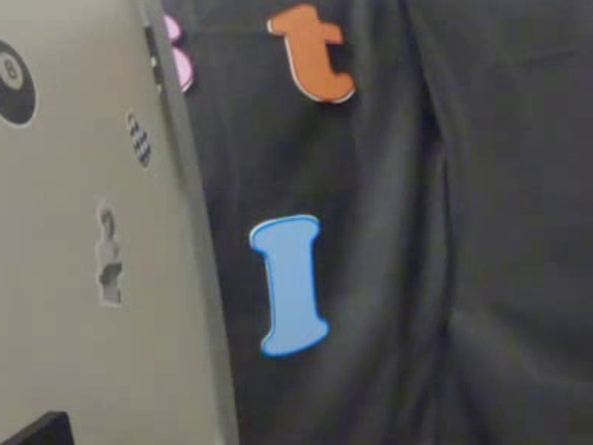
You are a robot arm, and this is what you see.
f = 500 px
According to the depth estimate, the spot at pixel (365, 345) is 1128 millimetres from the camera.
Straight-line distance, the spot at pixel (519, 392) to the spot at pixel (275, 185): 760 millimetres.
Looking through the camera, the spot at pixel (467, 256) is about 1184 millimetres away.
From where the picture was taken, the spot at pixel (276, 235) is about 1063 millimetres away.
